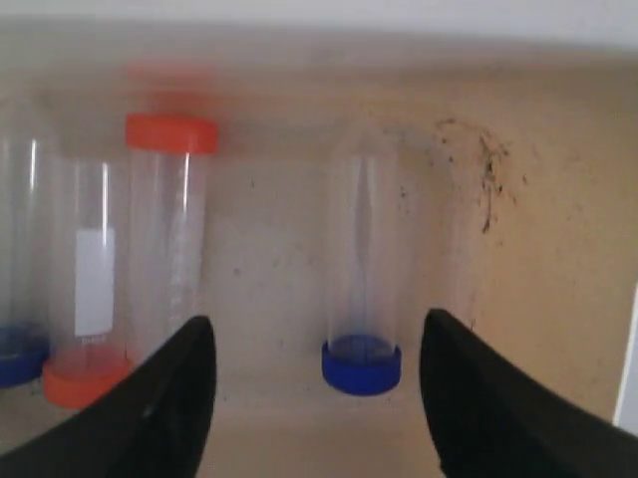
| the surface at (339, 207) distance from viewpoint | 21.2 cm |
| farthest of the surface at (478, 463) and the surface at (276, 288) | the surface at (276, 288) |
| distance from the surface at (63, 393) to the surface at (478, 463) | 17.9 cm |
| camera-to-surface at (63, 393) distance | 20.1 cm |
| distance camera to the surface at (107, 313) | 21.5 cm |
| the surface at (276, 288) distance from the surface at (339, 207) | 4.6 cm |
| lens-to-surface at (236, 117) distance | 20.1 cm |
| d(the surface at (328, 255), the surface at (236, 117)) | 7.1 cm |
